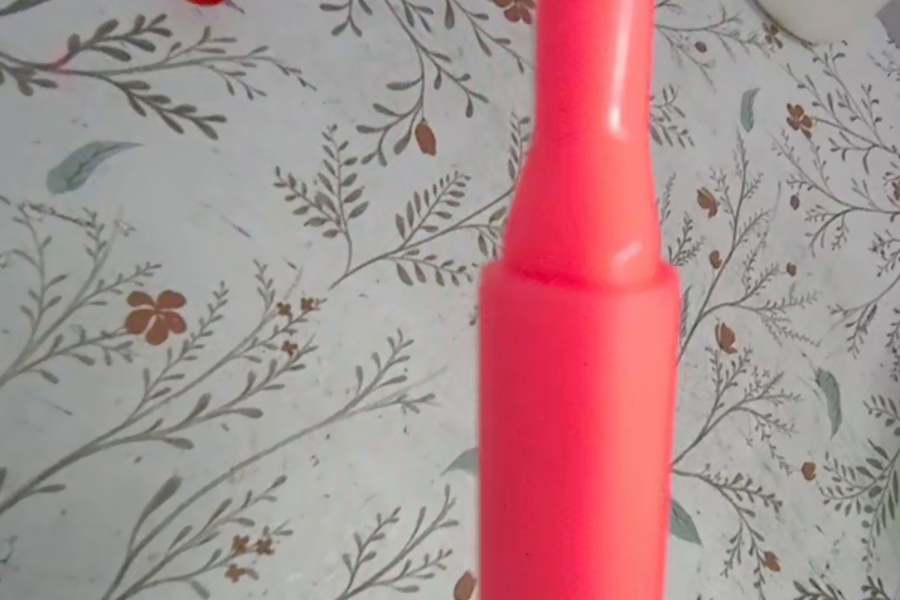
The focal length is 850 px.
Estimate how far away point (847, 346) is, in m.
0.371
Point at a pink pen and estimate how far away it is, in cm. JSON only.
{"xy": [576, 290], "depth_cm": 5.9}
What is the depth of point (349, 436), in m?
0.222
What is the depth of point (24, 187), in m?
0.197
